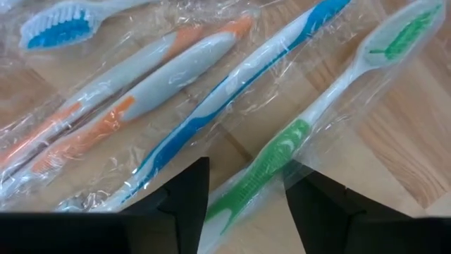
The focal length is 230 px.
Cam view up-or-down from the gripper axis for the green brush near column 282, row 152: Up.
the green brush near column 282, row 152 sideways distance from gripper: Right: 1.3 centimeters.
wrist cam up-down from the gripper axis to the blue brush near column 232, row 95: Up: 3.4 centimeters.
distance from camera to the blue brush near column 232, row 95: 10.0 centimeters.
